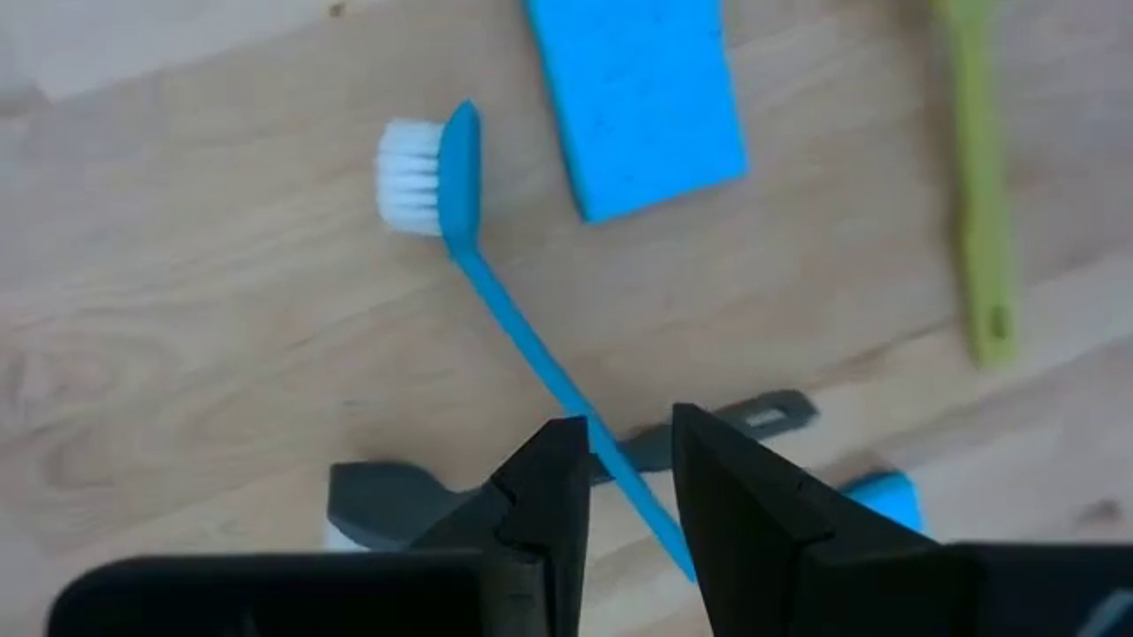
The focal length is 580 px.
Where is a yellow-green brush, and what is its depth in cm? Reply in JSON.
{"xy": [985, 229], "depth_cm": 24.0}
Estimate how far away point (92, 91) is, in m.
0.17
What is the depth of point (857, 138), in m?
0.23
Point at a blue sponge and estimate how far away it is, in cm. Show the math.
Location: (634, 68)
Edge pixels: (557, 112), (727, 70)
Apparent size = √((727 - 557)² + (112 - 70)²) = 175 px
Actual size ≈ 6.0 cm
Distance from the camera = focal length × actual size / apparent size = 580 × 6.0 / 175 = 19.9 cm
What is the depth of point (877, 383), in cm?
25.9
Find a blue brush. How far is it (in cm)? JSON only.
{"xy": [427, 176], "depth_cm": 16.8}
